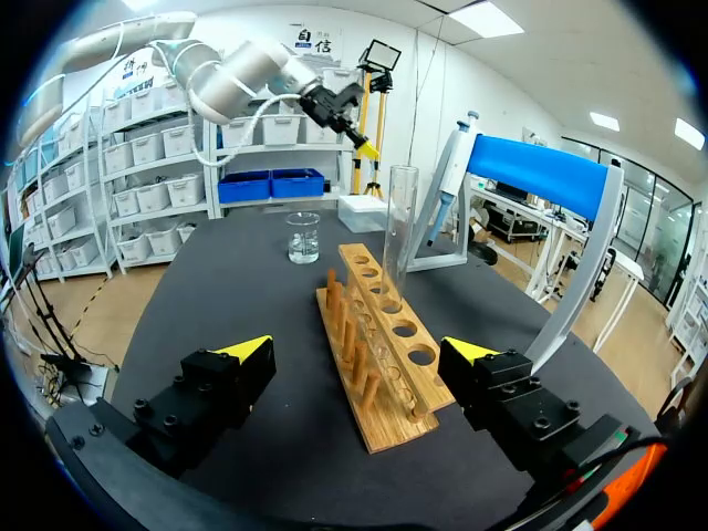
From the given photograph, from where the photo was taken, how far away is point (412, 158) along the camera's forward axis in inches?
99.57

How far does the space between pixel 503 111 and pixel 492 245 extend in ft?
7.97

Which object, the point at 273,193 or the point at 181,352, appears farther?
the point at 273,193

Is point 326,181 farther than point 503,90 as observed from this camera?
No

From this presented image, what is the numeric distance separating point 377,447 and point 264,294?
27.2 cm

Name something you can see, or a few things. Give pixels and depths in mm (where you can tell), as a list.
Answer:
- tube (398, 216): 165 mm
- rack (382, 344)

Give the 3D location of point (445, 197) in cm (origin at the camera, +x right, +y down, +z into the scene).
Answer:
(13.1, -9.2, 32.8)

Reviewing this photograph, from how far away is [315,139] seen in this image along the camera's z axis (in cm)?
163.6

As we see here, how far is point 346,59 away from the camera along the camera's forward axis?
5.703 ft

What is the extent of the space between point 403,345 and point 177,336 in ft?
0.95

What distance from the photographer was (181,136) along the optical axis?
121.0 centimetres

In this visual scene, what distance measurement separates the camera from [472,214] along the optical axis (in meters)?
2.67

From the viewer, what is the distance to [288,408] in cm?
18.5

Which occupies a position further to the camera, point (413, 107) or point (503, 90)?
point (503, 90)

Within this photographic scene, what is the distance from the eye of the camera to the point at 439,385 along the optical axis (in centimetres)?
13.5

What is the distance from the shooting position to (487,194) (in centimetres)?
174.4

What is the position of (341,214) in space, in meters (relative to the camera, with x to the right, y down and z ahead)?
(-0.048, -0.123, 0.644)

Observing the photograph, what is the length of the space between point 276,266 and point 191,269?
0.593 ft
